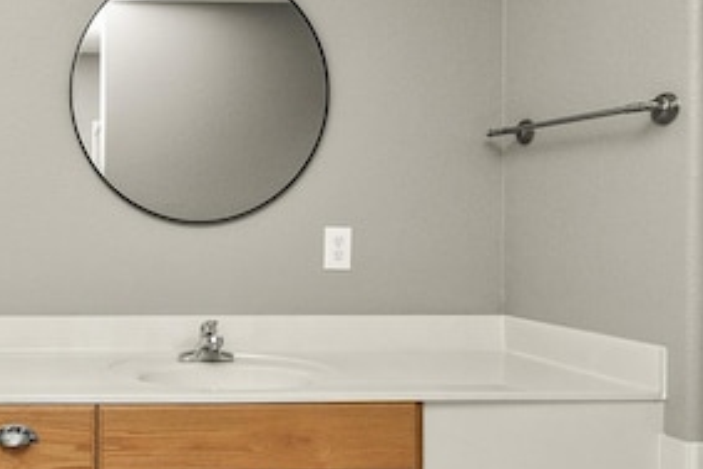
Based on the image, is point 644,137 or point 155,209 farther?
point 155,209

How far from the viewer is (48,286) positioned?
264cm

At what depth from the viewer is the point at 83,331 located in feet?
8.70

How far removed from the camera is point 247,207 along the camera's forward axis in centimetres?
276

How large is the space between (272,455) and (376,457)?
0.72ft

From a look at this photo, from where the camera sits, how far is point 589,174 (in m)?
2.47

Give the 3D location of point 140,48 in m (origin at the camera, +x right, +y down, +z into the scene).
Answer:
(-0.55, -0.49, 2.70)

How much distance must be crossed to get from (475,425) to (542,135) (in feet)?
2.73

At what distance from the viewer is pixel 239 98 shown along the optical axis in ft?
9.01

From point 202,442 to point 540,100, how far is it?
48.9 inches

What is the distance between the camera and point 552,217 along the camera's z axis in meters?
2.65

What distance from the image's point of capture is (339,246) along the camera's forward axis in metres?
2.81

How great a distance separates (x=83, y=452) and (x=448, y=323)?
1.16 metres

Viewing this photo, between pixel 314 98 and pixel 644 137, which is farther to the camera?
pixel 314 98

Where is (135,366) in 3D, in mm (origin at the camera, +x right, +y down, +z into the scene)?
(-525, 320, 2479)

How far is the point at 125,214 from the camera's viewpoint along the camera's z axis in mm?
2687

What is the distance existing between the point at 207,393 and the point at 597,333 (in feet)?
2.95

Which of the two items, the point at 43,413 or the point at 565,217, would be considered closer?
the point at 43,413

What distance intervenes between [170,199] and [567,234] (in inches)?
39.3

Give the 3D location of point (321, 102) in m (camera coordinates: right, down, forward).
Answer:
(-0.08, -0.35, 2.80)

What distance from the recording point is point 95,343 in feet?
8.71
